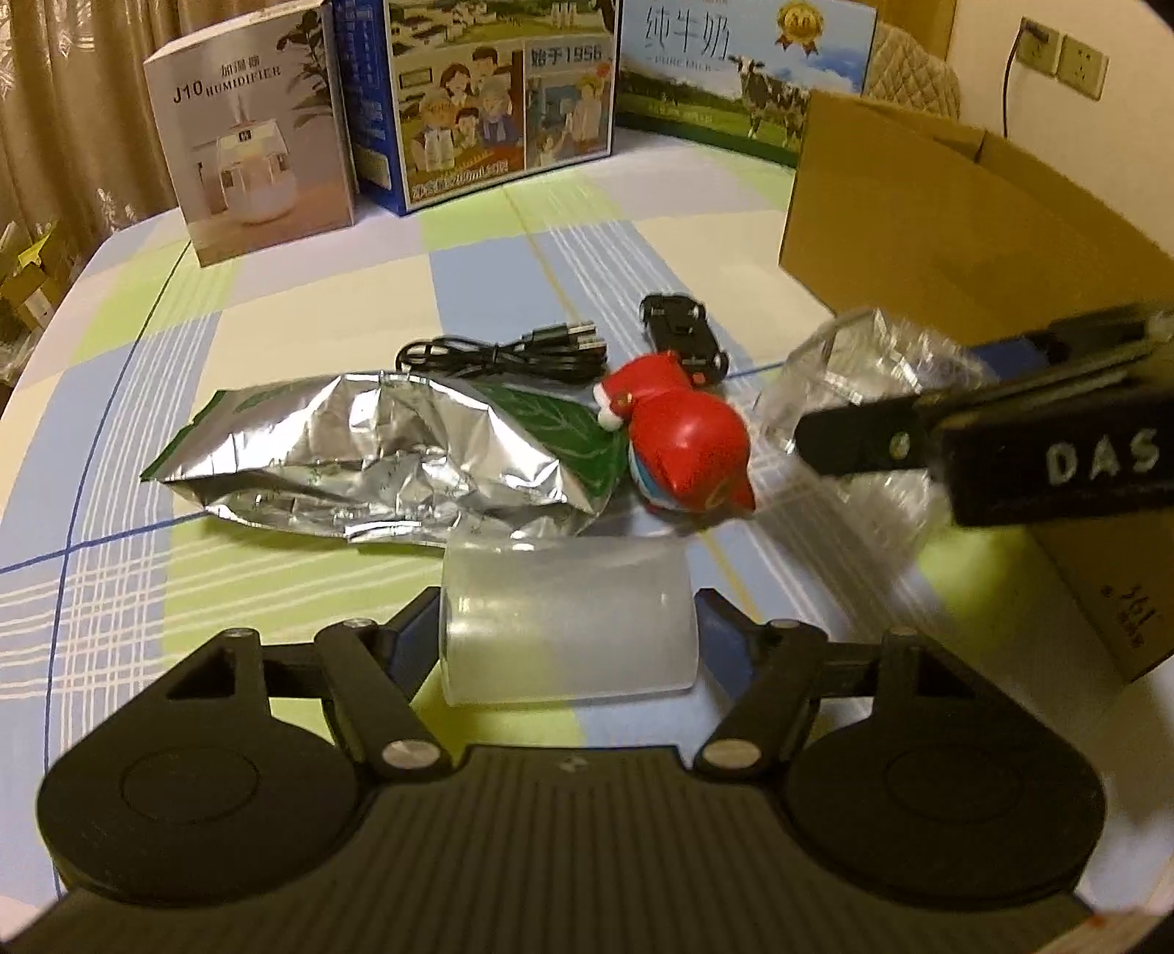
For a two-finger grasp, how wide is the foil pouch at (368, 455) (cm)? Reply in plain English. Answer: A gripper closing on the foil pouch at (368, 455) needs an opening of about 6.0 centimeters.
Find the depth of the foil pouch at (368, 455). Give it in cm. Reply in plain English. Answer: Looking through the camera, the foil pouch at (368, 455) is about 18.6 centimeters away.
